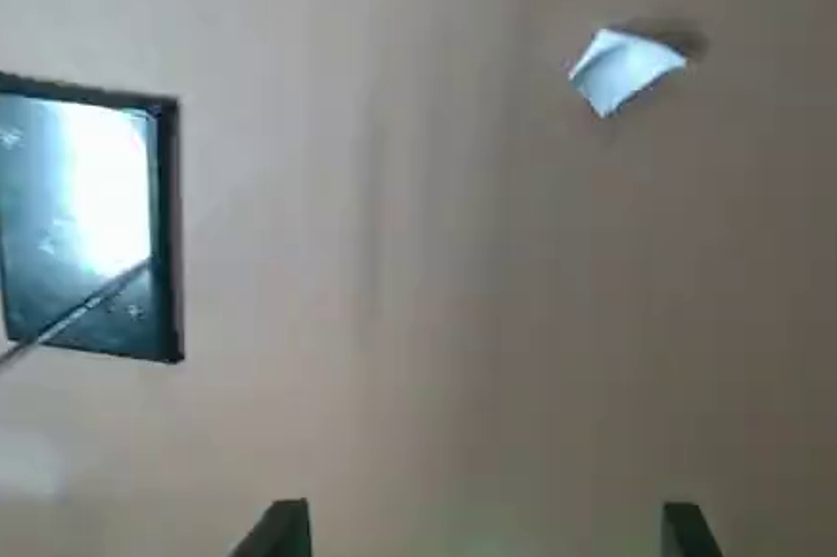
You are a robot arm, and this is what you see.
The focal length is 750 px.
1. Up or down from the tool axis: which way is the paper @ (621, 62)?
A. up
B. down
A
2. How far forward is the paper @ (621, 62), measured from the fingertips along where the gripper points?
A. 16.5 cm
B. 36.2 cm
B
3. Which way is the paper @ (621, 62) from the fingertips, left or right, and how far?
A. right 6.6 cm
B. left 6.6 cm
A
